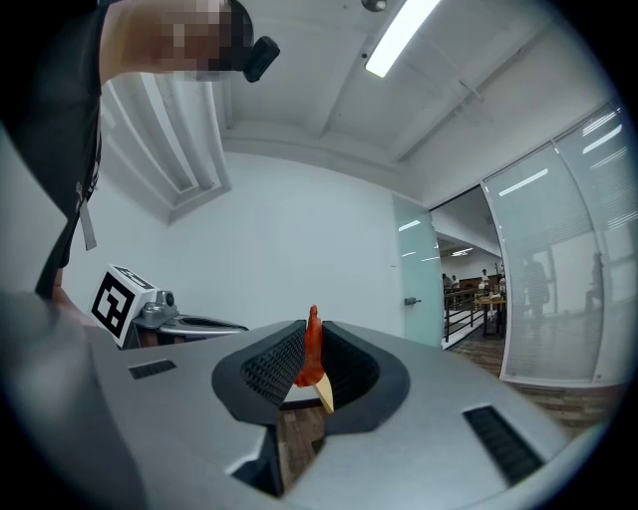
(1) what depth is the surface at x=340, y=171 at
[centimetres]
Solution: Maybe 196 centimetres.
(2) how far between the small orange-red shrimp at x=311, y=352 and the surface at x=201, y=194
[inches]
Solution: About 65 inches, straight-line.
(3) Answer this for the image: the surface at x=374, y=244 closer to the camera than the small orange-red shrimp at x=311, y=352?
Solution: No.
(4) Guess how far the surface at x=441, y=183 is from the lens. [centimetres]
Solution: Estimated at 179 centimetres.
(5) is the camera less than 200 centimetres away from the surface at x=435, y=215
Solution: No.
